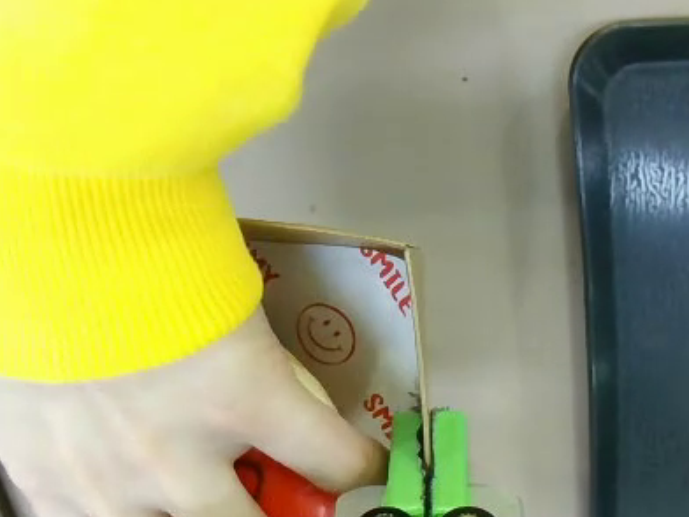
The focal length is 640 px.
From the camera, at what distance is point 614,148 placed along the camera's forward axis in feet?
1.007

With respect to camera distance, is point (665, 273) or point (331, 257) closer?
point (331, 257)

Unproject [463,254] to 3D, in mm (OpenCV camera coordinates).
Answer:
(65, -3, 346)

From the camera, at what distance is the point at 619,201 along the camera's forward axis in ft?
1.025

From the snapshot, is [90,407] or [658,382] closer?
[90,407]

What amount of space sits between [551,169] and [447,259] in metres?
0.075

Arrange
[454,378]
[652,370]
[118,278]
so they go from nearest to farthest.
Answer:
[118,278] < [652,370] < [454,378]

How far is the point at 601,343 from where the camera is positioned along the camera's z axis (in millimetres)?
328

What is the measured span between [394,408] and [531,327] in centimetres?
21.3

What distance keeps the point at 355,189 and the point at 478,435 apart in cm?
16.4

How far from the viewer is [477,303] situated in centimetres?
35.0

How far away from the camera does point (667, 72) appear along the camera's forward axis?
11.45 inches

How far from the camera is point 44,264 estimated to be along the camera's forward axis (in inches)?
5.01

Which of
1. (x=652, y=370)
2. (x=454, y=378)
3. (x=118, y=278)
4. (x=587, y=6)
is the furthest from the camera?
(x=454, y=378)

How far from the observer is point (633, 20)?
0.293m

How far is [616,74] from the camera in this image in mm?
298

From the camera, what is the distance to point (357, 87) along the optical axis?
13.38 inches

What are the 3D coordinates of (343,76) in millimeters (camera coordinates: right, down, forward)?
(-2, -99, 340)

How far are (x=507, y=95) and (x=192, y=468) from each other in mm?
251

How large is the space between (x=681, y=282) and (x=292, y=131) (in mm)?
231

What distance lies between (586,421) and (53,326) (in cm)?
31.2

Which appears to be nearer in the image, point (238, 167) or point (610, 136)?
point (610, 136)

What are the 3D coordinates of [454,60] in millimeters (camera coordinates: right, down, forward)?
(56, -105, 323)
